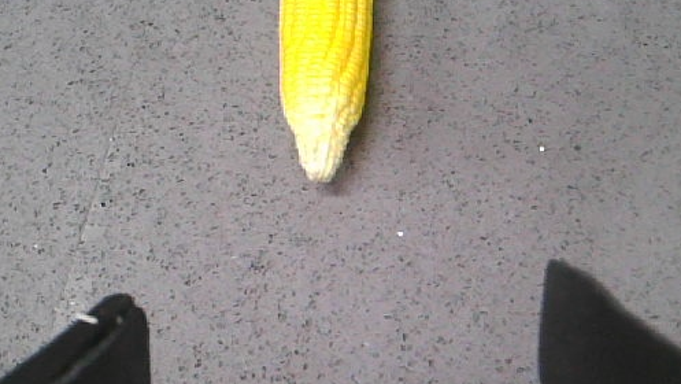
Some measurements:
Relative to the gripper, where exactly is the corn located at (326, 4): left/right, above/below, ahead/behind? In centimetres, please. left by 0.9, up by 2.2 and forward by 24.6
